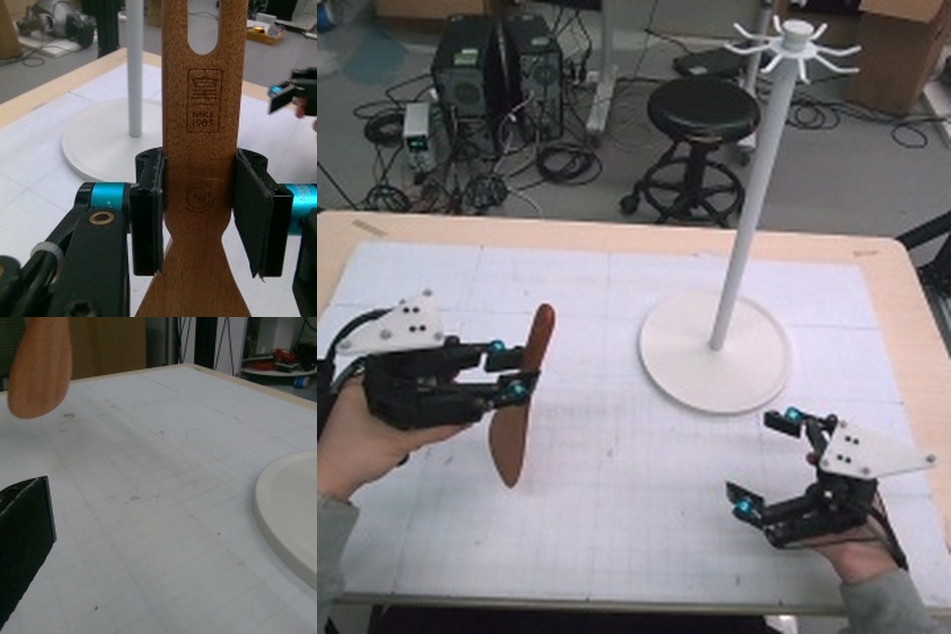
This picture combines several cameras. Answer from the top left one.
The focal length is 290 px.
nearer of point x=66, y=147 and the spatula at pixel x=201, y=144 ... the spatula at pixel x=201, y=144
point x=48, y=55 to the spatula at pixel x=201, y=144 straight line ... 7.8 ft
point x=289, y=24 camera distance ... 9.8 ft
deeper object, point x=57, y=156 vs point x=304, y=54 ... point x=304, y=54
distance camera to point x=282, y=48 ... 8.4 ft
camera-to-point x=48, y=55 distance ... 7.1 ft
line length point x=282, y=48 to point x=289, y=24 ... 2.1 ft
